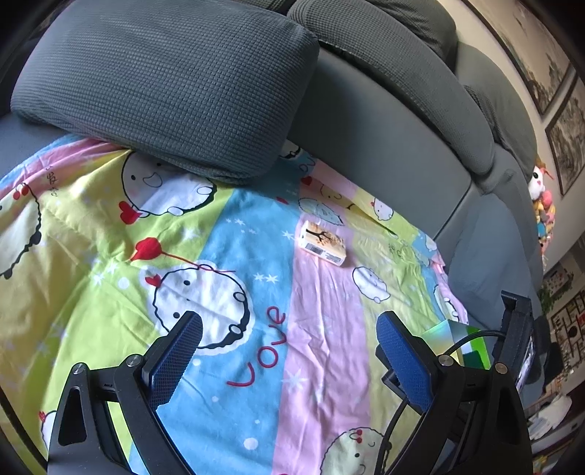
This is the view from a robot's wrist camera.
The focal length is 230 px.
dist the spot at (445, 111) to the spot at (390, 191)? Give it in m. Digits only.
0.267
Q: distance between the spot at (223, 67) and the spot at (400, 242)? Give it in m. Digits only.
0.531
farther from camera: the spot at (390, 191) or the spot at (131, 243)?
spot at (390, 191)
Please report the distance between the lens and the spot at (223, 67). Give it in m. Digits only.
0.213
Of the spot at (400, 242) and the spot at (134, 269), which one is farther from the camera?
spot at (400, 242)
